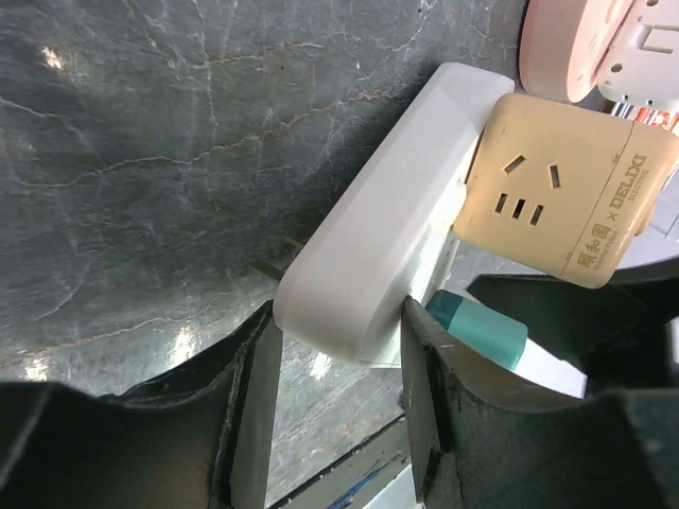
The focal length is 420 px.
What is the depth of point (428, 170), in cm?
13.9
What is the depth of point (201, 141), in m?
0.112
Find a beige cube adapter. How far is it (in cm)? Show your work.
Position in the image: (567, 179)
Edge pixels: (537, 269), (592, 113)
Size in the image = √((592 - 537)² + (269 - 113)²) = 165 px
Actual size ≈ 5.4 cm
Distance = focal length × actual size / size in the image = 420 × 5.4 / 165 = 13.7 cm
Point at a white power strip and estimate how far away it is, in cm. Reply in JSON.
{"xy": [383, 246], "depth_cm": 12.6}
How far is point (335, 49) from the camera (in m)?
0.132
